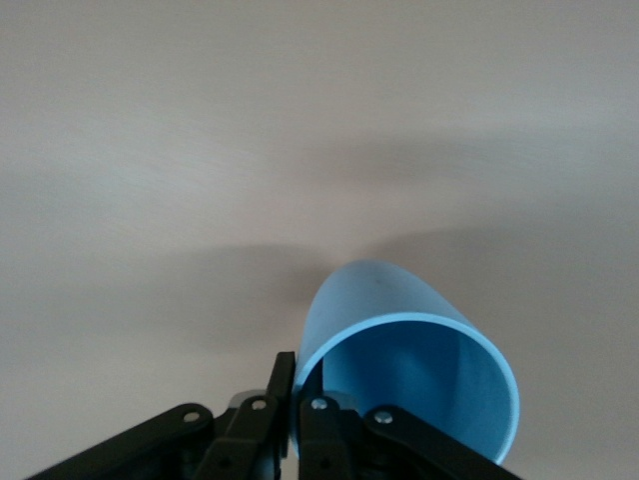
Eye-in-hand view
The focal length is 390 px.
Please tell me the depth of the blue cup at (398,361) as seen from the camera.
22.0 cm
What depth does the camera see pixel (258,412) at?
11.4 cm
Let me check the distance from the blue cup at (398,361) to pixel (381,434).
12.0 cm
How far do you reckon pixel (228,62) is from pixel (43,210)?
16.0 cm
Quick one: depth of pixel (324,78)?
25.4 cm
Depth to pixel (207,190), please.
26.4 cm
